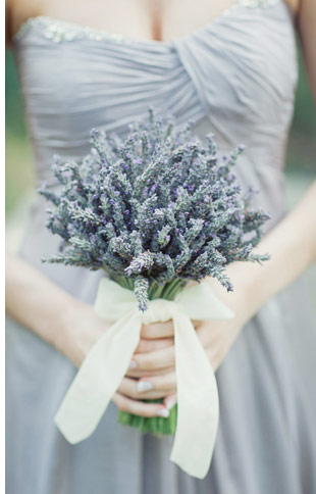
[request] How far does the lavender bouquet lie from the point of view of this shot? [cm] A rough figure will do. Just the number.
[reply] 69
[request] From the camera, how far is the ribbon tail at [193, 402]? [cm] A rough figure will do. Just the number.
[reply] 76
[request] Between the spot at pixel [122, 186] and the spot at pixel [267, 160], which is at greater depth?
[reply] spot at pixel [267, 160]
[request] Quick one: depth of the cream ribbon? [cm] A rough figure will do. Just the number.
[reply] 78
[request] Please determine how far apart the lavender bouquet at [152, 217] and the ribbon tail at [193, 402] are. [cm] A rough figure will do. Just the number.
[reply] 21
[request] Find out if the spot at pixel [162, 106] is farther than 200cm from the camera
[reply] No.
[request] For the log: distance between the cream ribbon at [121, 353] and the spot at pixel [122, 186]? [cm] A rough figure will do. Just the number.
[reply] 19
